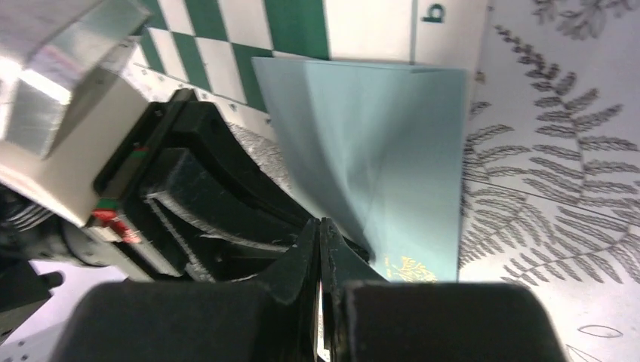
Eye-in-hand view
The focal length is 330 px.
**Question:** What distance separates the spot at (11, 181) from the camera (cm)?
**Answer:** The depth is 10.0 cm.

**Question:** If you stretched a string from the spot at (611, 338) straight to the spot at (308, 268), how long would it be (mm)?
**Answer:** It's about 107 mm.

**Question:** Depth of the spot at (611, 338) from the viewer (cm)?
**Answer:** Roughly 10.8 cm.

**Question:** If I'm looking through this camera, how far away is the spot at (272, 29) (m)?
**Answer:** I'd estimate 0.146 m.

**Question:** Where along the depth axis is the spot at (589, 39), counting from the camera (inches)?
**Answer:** The spot at (589, 39) sits about 2.9 in away.

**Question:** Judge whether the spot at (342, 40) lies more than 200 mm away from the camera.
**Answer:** No.

